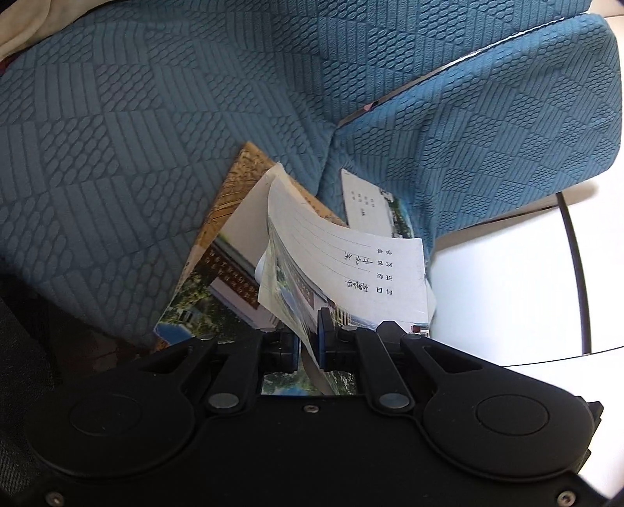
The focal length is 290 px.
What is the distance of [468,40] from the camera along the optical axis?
0.884 feet

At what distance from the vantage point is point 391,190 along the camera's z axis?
20.64 inches

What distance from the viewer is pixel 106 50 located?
0.178m

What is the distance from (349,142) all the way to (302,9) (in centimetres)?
21.7

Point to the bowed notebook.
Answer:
[351,265]

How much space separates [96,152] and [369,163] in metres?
0.400

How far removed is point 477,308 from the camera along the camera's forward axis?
60.4 centimetres

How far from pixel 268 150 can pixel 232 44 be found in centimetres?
17.0

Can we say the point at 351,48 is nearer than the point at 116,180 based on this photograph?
No

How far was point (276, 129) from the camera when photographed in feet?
1.102

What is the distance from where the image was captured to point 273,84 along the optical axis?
0.353 metres

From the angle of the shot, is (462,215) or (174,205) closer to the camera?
(174,205)

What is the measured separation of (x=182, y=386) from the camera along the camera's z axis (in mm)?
62

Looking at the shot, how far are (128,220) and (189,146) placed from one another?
0.093m

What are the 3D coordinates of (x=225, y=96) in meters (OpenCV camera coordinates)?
(-0.095, -0.167, 0.286)

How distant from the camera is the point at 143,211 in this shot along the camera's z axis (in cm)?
20.0

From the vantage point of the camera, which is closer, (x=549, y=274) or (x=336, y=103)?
(x=336, y=103)

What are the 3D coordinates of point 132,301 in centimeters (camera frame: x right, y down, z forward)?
(-12.8, 4.0, 17.9)
